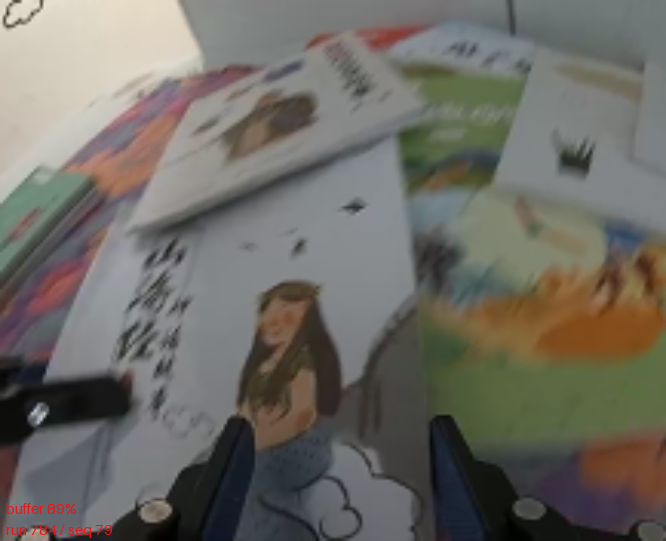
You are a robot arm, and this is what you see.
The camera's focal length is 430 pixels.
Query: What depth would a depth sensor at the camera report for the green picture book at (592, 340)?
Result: ~12.5 cm
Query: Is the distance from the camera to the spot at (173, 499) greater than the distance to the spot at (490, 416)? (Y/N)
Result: N
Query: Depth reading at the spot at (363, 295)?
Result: ~14.8 cm
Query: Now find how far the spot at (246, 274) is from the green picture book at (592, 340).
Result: ~13.8 cm
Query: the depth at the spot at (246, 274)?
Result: ~17.9 cm
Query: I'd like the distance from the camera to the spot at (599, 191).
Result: ~15.6 cm
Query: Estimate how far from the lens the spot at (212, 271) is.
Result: ~18.8 cm
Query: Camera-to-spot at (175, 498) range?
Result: ~7.7 cm
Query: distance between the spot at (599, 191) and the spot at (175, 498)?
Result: ~18.7 cm
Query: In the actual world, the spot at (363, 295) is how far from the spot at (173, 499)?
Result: ~9.3 cm
